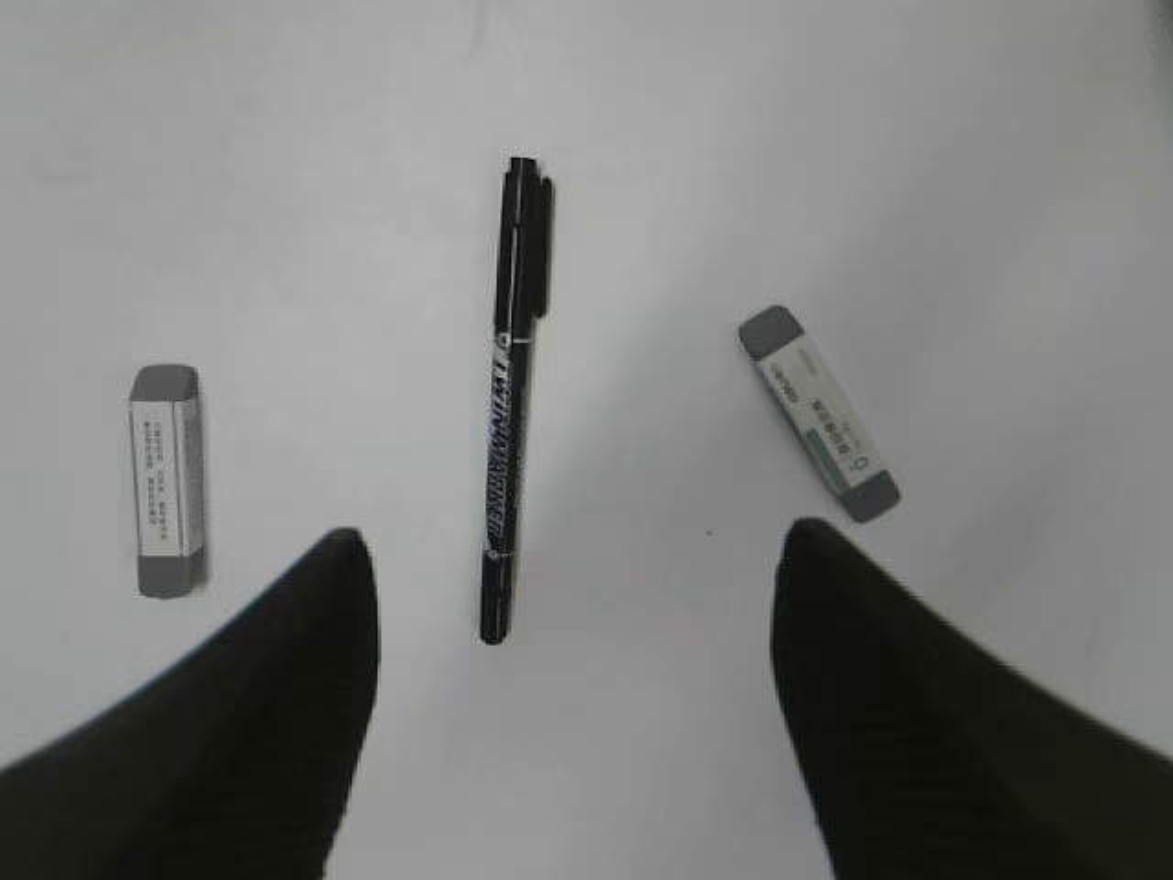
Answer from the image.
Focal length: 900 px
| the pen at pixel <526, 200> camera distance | 24.2 centimetres |
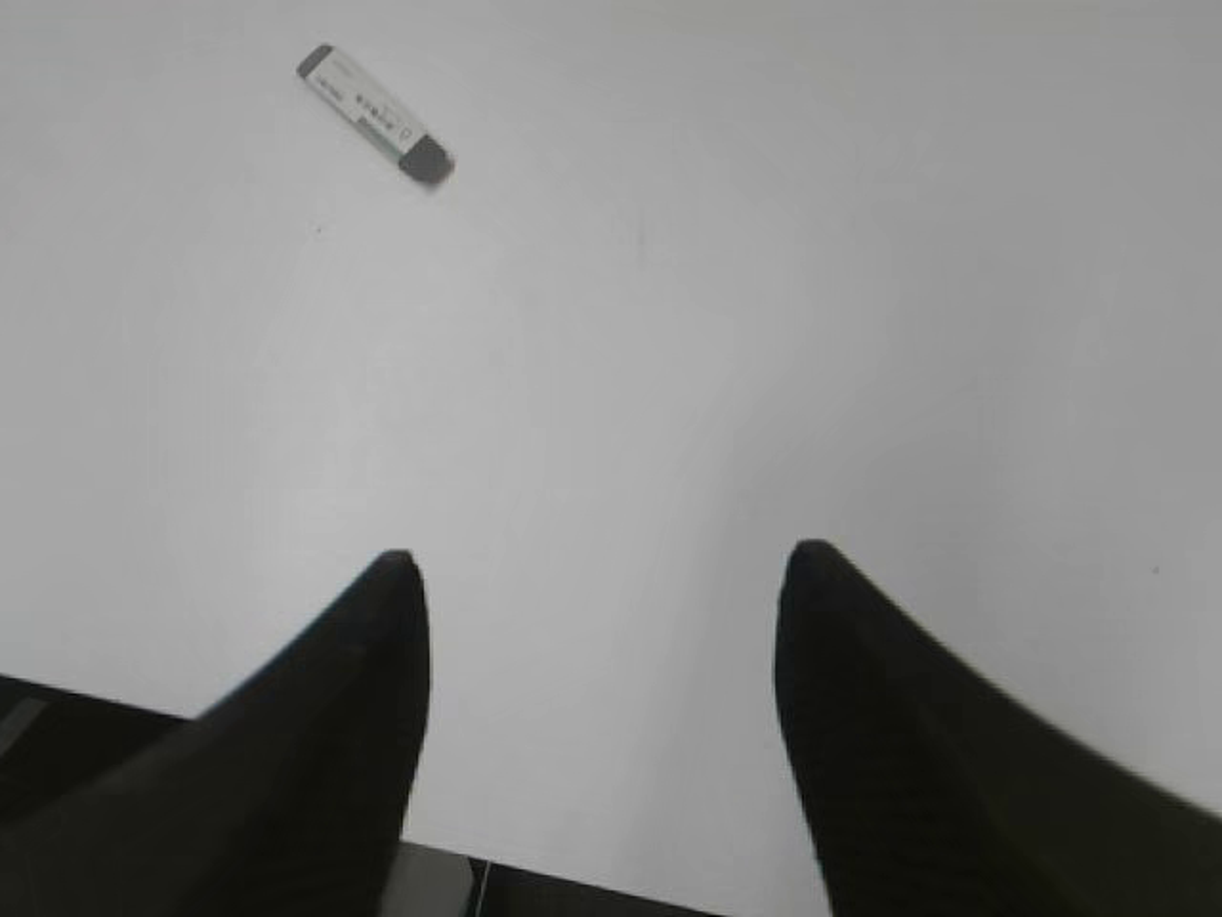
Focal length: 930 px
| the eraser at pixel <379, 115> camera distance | 33.4 centimetres |
